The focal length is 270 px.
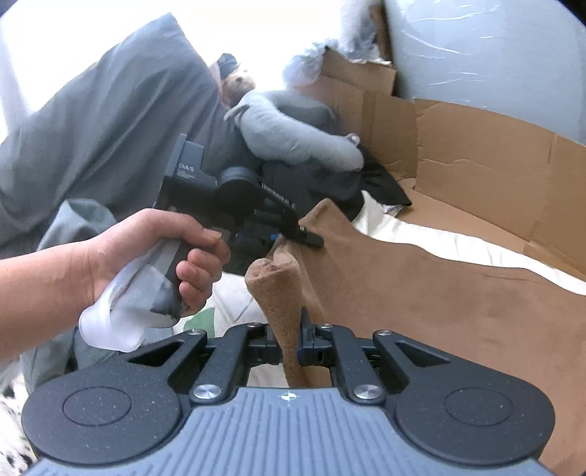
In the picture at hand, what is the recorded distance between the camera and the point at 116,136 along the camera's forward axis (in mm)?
390

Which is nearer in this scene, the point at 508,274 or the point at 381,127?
the point at 508,274

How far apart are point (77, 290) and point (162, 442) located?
0.656 feet

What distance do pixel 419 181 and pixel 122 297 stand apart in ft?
1.999

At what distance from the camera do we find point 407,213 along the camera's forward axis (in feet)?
1.719

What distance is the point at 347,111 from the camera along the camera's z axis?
22.92 inches

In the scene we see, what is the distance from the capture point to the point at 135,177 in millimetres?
433

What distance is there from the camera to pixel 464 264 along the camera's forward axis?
33.2cm

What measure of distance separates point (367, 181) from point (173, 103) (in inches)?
16.12

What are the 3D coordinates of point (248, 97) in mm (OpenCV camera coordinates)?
(-89, -305, 495)

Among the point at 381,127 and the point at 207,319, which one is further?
the point at 381,127

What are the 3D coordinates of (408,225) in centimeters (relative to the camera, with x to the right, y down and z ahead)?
(20.8, -3.8, 45.5)

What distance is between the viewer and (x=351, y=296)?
32.6cm

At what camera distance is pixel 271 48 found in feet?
1.849

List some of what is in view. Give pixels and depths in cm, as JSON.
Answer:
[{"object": "grey pillow", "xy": [91, 121], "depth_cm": 36.1}, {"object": "black garment", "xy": [329, 182], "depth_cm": 42.5}, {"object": "grey plush toy", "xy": [293, 136], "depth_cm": 44.2}, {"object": "brown suede-like garment", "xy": [439, 311], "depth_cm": 29.2}, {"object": "white bed sheet", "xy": [421, 234], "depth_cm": 43.2}, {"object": "grey plastic-wrapped bulk", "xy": [476, 55], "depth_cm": 33.2}]

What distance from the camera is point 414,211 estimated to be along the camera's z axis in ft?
1.735

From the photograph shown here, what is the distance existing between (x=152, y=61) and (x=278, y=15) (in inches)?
13.34
